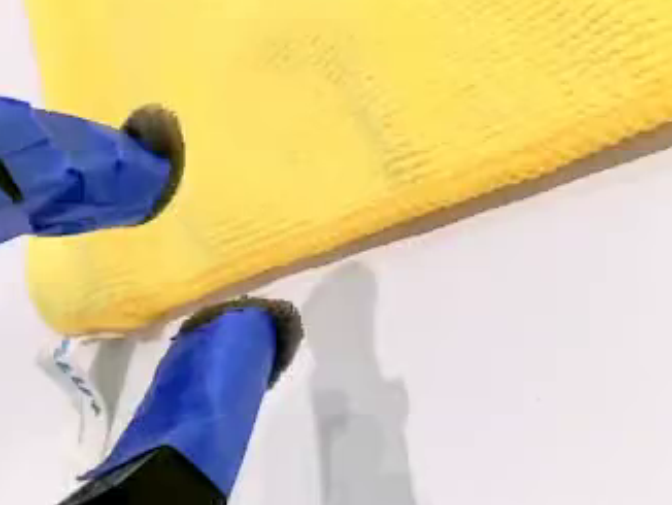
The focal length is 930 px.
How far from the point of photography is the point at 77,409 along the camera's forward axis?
25.0 cm

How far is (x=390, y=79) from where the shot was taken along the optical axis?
155 millimetres

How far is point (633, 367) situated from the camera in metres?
0.127

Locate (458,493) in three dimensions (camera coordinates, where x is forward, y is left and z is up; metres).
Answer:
(0.145, -0.019, -0.037)

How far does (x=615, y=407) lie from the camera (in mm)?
128

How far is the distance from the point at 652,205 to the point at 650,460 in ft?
0.112

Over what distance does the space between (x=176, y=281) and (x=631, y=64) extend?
4.53 inches

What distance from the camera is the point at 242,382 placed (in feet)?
0.397

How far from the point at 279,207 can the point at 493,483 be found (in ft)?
0.214

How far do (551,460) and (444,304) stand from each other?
0.033 meters

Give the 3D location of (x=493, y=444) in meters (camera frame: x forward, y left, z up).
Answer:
(0.142, -0.024, -0.029)

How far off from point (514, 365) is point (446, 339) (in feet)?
0.049

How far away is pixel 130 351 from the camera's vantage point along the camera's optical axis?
23.5 cm

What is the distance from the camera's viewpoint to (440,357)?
15.3 cm

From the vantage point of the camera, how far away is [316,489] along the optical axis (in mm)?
169

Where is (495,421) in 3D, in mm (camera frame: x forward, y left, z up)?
(143, -24, -26)

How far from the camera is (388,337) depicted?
162 millimetres
